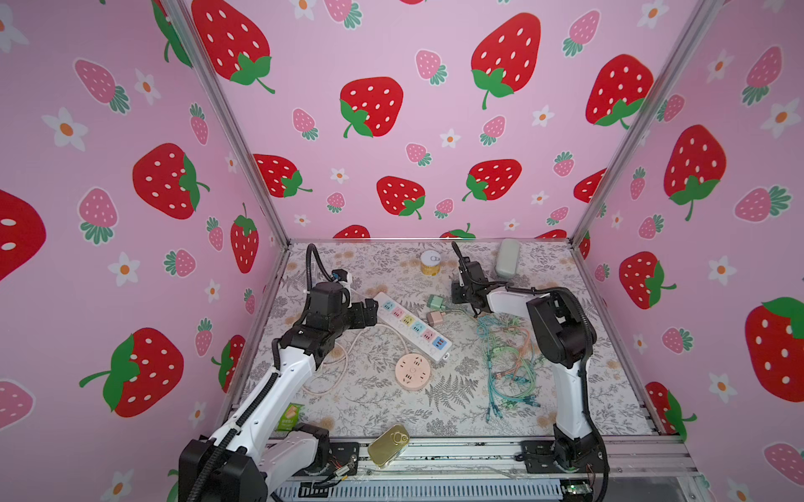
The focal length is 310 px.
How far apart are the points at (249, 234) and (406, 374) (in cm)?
69.7
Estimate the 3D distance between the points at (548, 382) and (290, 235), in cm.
107.8
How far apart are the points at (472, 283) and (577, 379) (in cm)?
34.5
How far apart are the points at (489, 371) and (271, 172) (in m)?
0.954
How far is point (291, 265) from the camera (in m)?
1.160
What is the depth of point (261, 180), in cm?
104.8
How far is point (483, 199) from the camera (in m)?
1.141
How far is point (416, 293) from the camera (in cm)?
108.5
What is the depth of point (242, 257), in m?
0.981
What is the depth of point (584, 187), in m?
1.111
